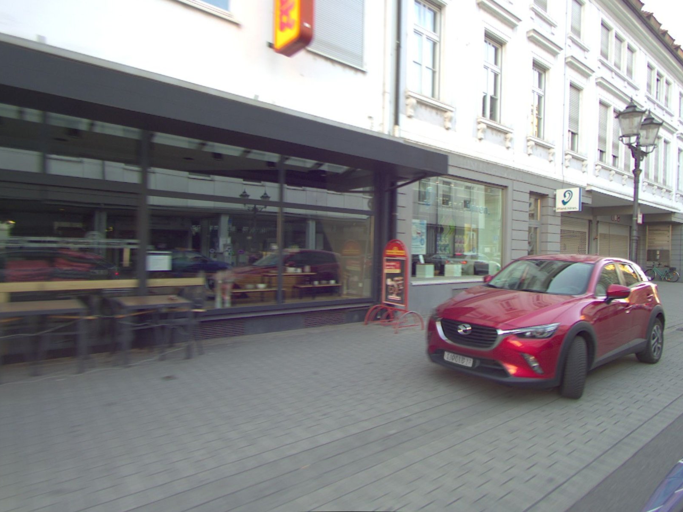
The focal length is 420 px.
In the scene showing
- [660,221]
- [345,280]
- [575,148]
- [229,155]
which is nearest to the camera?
[229,155]

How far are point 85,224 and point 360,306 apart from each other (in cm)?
1041

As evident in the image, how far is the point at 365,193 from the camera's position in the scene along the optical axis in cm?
910

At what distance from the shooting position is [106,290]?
659 cm

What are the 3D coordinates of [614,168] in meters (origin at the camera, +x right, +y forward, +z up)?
(10.82, 16.44, 3.32)

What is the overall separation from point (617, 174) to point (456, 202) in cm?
884

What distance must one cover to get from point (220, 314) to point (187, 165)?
13.9 feet

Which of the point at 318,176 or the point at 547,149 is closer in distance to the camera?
the point at 318,176

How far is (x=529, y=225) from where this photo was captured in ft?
41.3

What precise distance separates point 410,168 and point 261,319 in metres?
3.67

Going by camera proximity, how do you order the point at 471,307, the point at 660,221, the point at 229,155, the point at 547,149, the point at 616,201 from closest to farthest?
1. the point at 471,307
2. the point at 229,155
3. the point at 547,149
4. the point at 616,201
5. the point at 660,221

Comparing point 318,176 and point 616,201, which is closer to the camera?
point 318,176

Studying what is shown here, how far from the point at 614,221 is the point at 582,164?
345 inches

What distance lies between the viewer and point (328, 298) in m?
8.10

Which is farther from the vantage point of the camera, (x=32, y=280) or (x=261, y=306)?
(x=261, y=306)

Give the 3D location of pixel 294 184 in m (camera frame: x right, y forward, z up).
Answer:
(-1.23, 11.21, 1.82)

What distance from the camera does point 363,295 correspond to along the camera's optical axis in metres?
8.95

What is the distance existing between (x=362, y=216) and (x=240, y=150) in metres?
2.82

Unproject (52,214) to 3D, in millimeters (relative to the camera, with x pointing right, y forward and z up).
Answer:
(-8997, 13420, 1237)

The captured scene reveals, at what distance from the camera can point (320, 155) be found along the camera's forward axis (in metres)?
6.58

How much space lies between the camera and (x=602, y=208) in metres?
19.7

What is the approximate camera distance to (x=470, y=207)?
40.9 ft

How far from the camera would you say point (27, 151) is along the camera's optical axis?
8476 mm
